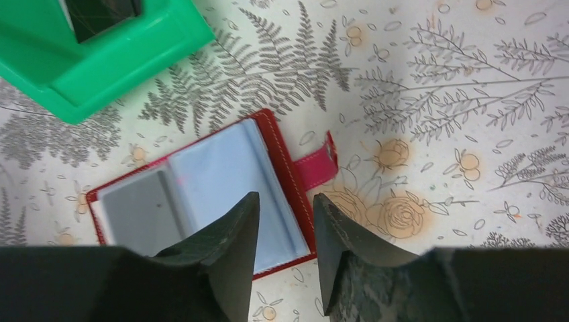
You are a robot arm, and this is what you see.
Quick one: is the pink strap @ x=317, y=166 leftward of the tool tip? (yes/no)
Answer:
No
Checking: how far is the pink strap @ x=317, y=166 from my camera right now? Measure in centimeters.
Answer:
19.2 cm
